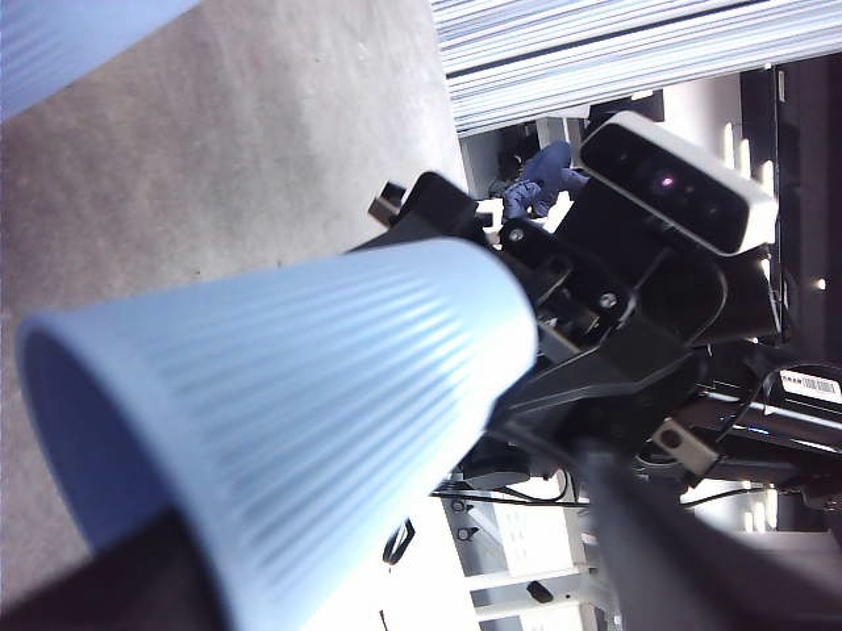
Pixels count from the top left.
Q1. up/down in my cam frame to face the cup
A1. It's up.

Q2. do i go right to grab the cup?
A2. nope

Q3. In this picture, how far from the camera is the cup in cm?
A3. 10.0 cm or so.

